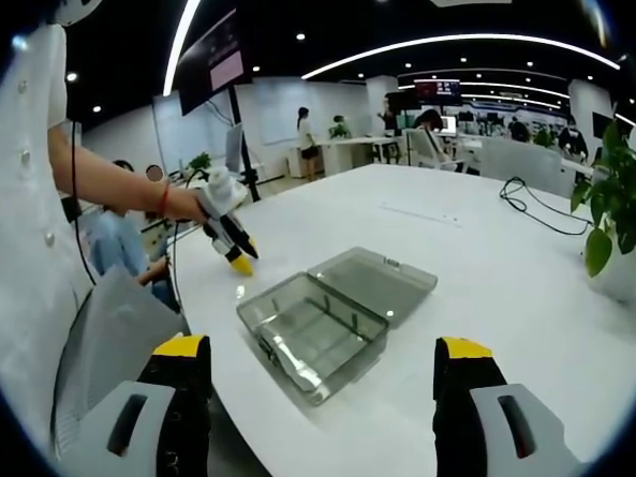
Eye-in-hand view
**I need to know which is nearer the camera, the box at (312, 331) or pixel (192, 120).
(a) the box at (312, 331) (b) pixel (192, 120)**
a

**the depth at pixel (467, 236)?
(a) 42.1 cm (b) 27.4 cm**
a

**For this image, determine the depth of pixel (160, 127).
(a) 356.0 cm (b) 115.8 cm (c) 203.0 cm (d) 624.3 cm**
a

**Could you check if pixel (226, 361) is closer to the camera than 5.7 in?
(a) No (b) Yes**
a

